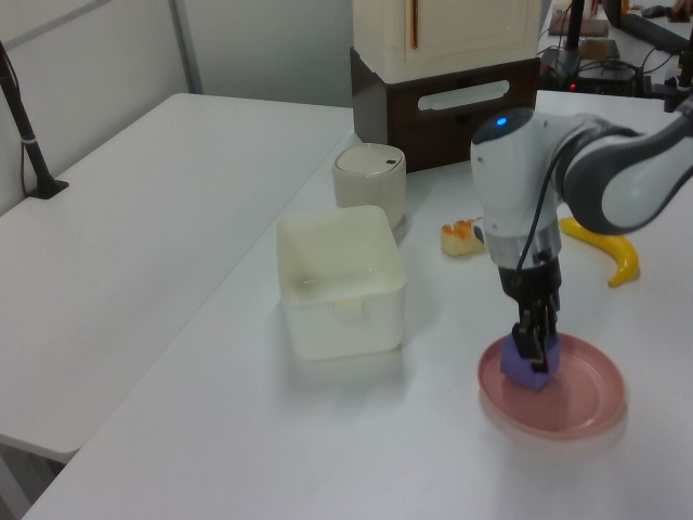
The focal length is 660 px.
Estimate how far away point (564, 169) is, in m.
0.717
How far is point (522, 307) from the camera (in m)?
0.833
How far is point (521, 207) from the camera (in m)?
0.751
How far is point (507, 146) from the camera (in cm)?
71.9
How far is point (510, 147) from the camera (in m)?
0.719
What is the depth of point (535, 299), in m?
0.820
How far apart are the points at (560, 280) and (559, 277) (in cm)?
0.5
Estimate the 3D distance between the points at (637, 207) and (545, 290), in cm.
18.4
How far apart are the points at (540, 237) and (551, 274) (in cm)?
6.4
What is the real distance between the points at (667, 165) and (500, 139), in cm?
16.8
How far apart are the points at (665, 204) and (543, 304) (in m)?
0.227
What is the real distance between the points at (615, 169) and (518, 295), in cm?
22.4
